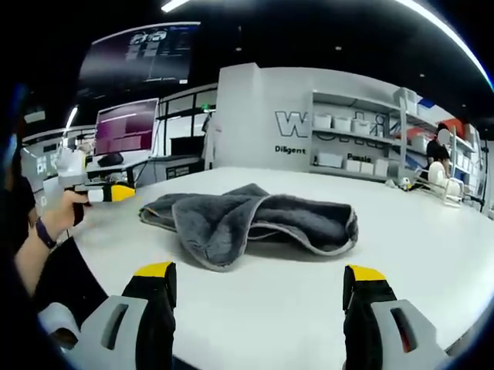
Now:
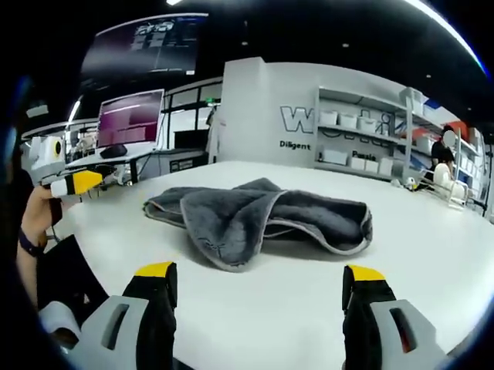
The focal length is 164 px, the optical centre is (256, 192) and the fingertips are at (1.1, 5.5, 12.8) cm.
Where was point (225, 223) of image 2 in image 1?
[213, 226]
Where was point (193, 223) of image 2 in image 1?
[183, 227]
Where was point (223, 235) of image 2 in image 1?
[210, 237]
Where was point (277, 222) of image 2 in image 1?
[261, 225]
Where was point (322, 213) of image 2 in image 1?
[305, 216]
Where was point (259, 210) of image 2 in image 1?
[243, 214]
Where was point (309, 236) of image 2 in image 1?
[292, 238]
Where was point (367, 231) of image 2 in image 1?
[353, 232]
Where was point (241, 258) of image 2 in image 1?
[226, 259]
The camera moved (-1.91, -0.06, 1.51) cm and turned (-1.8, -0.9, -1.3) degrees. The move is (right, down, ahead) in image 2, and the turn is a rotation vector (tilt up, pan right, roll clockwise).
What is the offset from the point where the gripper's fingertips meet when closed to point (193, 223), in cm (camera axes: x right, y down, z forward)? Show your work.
Match in image 1: (183, 227)
Lens distortion: small
With the camera's turn undone = (183, 227) rotated by (1.8, 0.9, 1.3) degrees = (186, 220)
Disparity in x = 186 - 193 = -7 px, too small to triangulate
Estimated depth ≈ 20.3 cm
Right of the camera ≈ -8.4 cm
Down from the camera ≈ 4.1 cm
From the fingertips = (right, down, depth) - fingertips = (-8.4, 4.1, 20.3) - (1.1, 5.5, 12.8) = (-9.5, -1.4, 7.5) cm
Would closing now pinch that exact spot? no
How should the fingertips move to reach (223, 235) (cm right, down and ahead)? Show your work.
Match in image 1: (210, 237)
Lens distortion: too large to triangulate
Estimated depth ≈ 20.7 cm
Right of the camera ≈ -4.4 cm
Down from the camera ≈ 5.6 cm
From the fingertips = (right, down, depth) - fingertips = (-4.4, 5.6, 20.7) - (1.1, 5.5, 12.8) = (-5.5, 0.1, 7.9) cm
Would closing now pinch that exact spot? no
